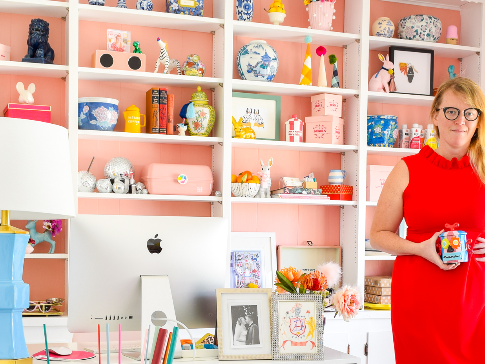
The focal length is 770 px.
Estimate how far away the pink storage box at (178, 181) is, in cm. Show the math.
Edges: (143, 178), (213, 180)
Physical size: about 33.7 cm
Apparent size = sqrt((213 - 143)^2 + (180 - 178)^2) = 70 px
Depth = focal length * physical size / apparent size = 770 * 33.7 / 70 = 370.7 cm
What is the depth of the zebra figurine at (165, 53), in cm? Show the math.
Edges: (157, 38), (157, 72)
Physical size: about 16.7 cm
Apparent size = 72 - 38 = 34 px
Depth = focal length * physical size / apparent size = 770 * 16.7 / 34 = 378.2 cm
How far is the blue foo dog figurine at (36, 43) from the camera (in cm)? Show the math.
Edges: (38, 18), (38, 63)
Physical size: about 20.8 cm
Apparent size = 63 - 18 = 45 px
Depth = focal length * physical size / apparent size = 770 * 20.8 / 45 = 355.9 cm
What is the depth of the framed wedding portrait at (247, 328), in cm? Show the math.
Edges: (243, 289), (243, 359)
Physical size: about 21.4 cm
Apparent size = 359 - 289 = 70 px
Depth = focal length * physical size / apparent size = 770 * 21.4 / 70 = 235.4 cm
